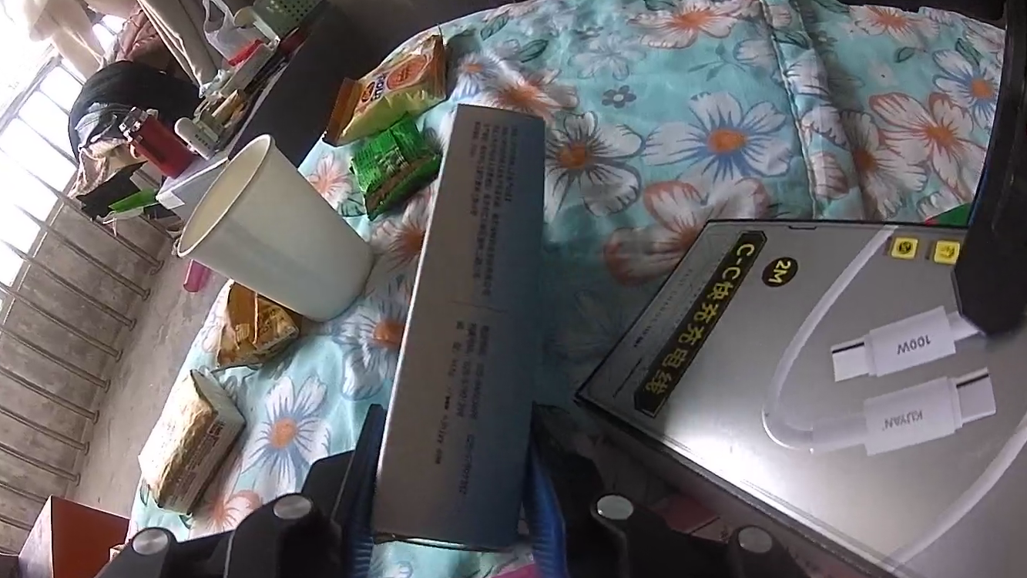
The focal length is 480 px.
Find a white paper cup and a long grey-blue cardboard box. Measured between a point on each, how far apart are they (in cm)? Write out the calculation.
White paper cup: pixel (279, 233), depth ≈ 20.2 cm
Long grey-blue cardboard box: pixel (471, 318), depth ≈ 11.4 cm
Offset across the image ≈ 8.8 cm
Depth offset = 20.2 - 11.4 = 8.8 cm
Distance = sqrt(offset across the image^2 + depth offset^2) = sqrt(8.8^2 + 8.8^2) = 12.4 cm
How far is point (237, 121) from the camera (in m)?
0.851
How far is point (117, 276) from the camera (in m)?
1.709
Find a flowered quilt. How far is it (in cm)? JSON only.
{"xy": [714, 110], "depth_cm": 18.2}
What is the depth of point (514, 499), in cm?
9.7
